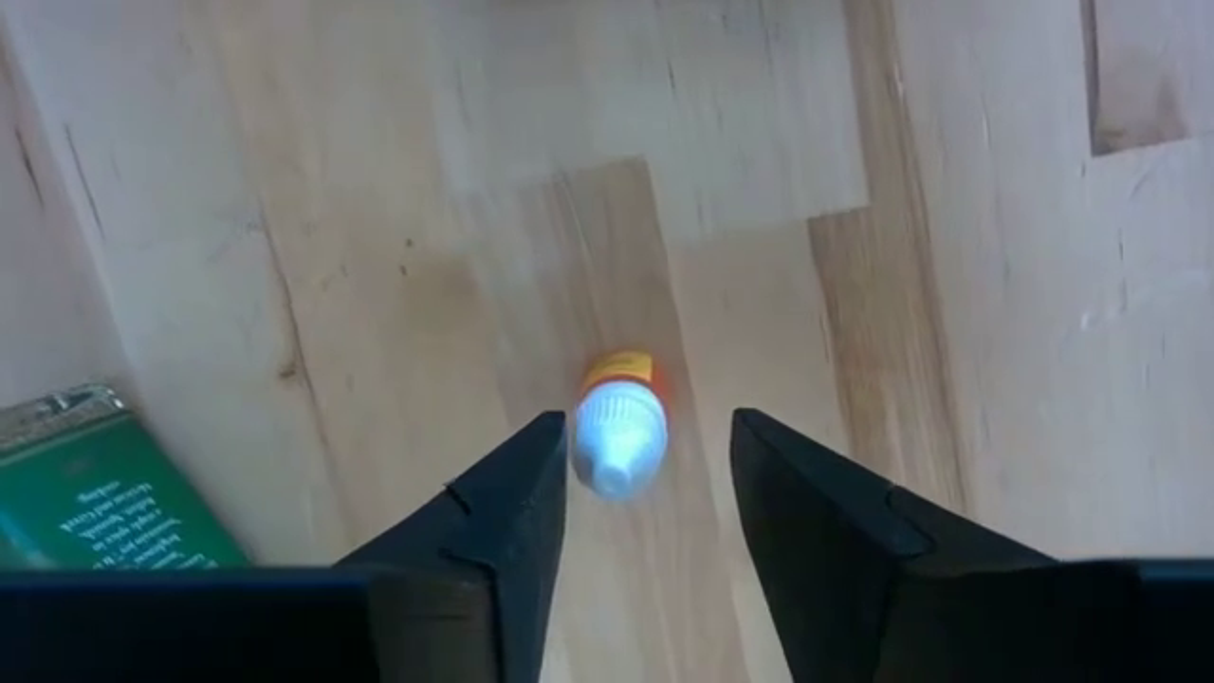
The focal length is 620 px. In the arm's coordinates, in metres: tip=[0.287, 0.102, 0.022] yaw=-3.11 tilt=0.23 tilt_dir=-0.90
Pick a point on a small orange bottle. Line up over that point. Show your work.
Small orange bottle: at (619, 427)
Spot straight below the gripper: (662, 442)
Gap right in the picture ≈ -0.007 m
Gap up in the picture ≈ 0.004 m
Picture right, in the arm's axes = (cos(yaw), sin(yaw)) = (cos(-3.11), sin(-3.11)) = (-1.000, -0.032)
Picture up, in the arm's axes = (-sin(yaw), cos(yaw)) = (0.032, -1.000)
Move = gap right × picture right + gap up × picture up = -0.007 × (-1.000, -0.032) + 0.004 × (0.032, -1.000) = (0.007, -0.004) m
Goal = tip + move = (0.287, 0.102) + (0.007, -0.004) = (0.294, 0.098) m
Length of the move = √(0.007² + (-0.004)²) = 0.008 m
Lined up already (within 0.02 m)? 0.008 < 0.02, so yes
